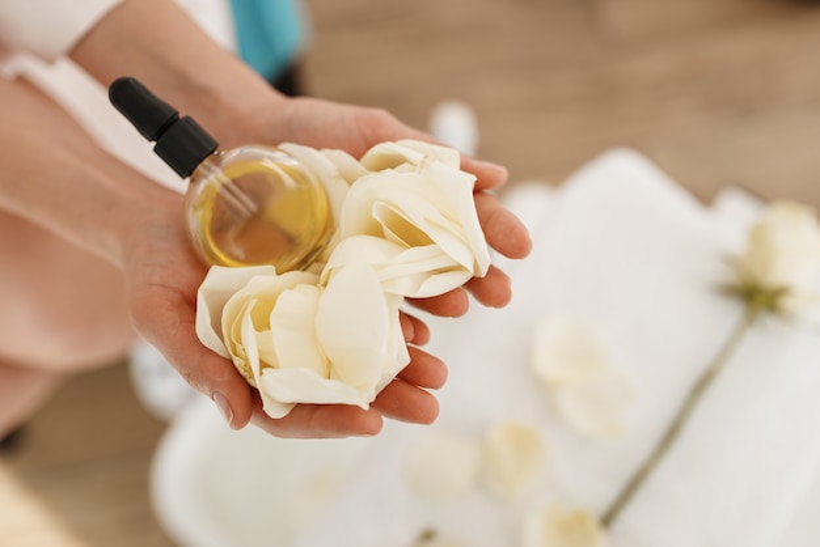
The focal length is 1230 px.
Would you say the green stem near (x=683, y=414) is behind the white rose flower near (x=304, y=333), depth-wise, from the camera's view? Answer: yes
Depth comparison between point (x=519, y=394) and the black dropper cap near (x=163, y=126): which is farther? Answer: point (x=519, y=394)
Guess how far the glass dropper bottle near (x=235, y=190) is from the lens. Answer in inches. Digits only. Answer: 18.6
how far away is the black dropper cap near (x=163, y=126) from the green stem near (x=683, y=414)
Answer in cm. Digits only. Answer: 25.6
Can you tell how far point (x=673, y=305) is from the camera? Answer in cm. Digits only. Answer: 56.6
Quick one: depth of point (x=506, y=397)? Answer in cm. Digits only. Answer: 55.2
